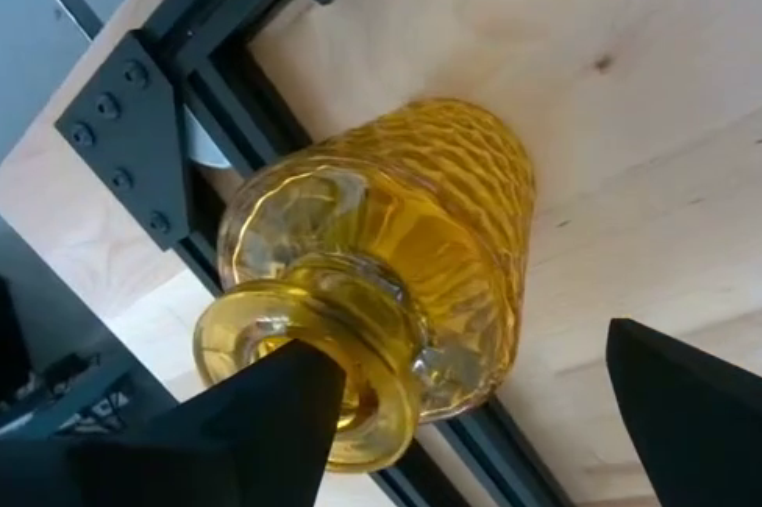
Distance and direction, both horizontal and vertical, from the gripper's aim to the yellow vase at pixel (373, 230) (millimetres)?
The move is 21 mm left and 24 mm up.
